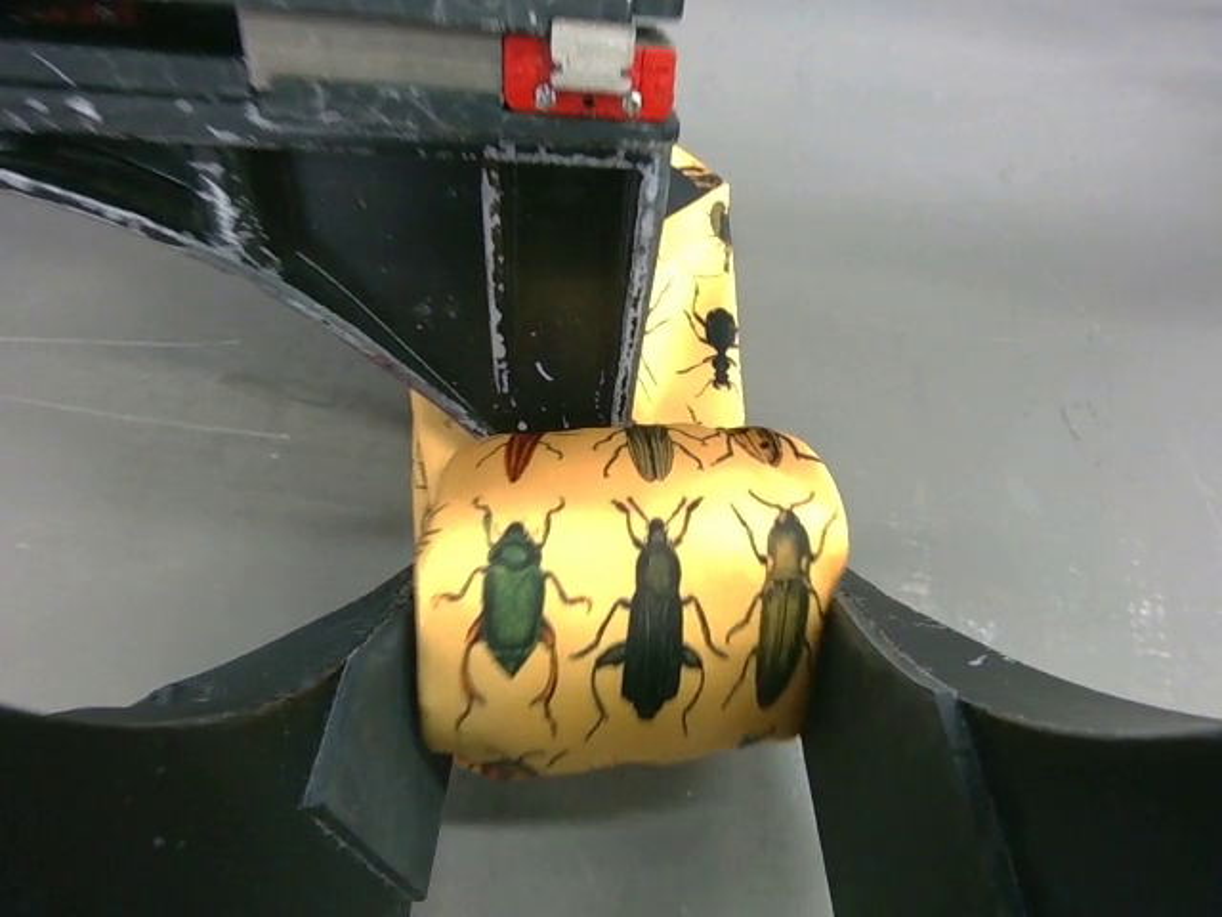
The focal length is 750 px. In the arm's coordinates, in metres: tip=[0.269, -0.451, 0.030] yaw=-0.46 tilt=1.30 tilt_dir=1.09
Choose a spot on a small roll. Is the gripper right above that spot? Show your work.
Small roll: at (625, 583)
Where the gripper would land: (625, 555)
Offset right in the picture ≈ -0.002 m
Offset up in the picture ≈ -0.018 m
Picture right, in the arm's axes = (cos(yaw), sin(yaw)) = (cos(-0.46), sin(-0.46)) = (0.896, -0.444)
Picture up, in the arm's axes = (-sin(yaw), cos(yaw)) = (0.444, 0.896)
Move = offset right * picture right + offset up * picture up = -0.002 * (0.896, -0.444) + (-0.018) * (0.444, 0.896) = (-0.010, -0.015) m
Goal = tip + move = (0.269, -0.451) + (-0.010, -0.015) = (0.259, -0.466) m
Distance to move = sqrt((-0.010)^2 + (-0.015)^2) = 0.018 m
Lined up (within 0.02 m)? 0.018 < 0.02, so yes
